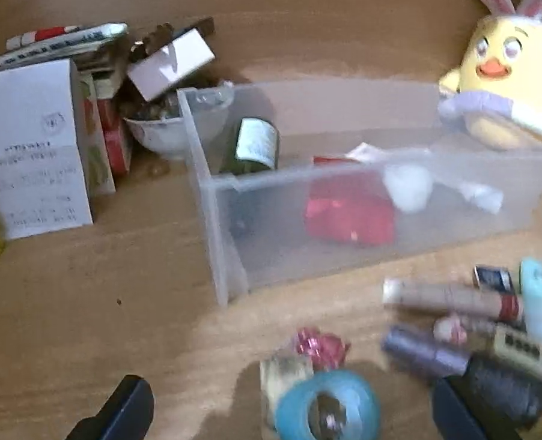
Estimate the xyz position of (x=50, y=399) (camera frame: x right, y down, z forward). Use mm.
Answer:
(-117, 87, 149)

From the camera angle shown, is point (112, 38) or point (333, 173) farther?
point (112, 38)

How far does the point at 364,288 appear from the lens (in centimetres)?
21.0

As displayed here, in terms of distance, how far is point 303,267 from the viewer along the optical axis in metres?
0.210

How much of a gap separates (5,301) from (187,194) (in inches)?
6.57

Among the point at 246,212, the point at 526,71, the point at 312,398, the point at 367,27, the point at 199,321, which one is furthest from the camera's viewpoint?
the point at 367,27

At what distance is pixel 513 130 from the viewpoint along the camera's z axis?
0.837 feet

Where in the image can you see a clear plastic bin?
(232,250)

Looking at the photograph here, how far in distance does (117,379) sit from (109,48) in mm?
240

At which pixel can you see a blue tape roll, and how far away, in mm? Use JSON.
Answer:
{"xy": [328, 424], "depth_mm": 125}

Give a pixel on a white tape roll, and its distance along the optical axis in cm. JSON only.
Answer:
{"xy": [407, 186], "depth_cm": 19.3}

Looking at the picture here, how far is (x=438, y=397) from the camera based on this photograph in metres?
0.090

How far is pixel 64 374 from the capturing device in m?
0.163

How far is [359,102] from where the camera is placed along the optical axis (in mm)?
326

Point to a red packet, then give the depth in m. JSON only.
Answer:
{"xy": [347, 214], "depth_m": 0.193}

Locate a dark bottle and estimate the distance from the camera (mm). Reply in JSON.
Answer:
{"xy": [255, 146], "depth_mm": 254}

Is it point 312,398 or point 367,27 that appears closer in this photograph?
point 312,398

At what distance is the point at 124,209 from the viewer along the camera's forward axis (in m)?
0.286

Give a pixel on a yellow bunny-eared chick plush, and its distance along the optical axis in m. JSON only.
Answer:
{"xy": [512, 89], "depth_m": 0.321}

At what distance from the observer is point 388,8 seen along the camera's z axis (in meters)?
0.379

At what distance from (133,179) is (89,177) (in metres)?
0.044

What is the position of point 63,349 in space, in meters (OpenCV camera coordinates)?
(-0.119, 0.068, 0.176)

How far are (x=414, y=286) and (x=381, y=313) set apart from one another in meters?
0.024
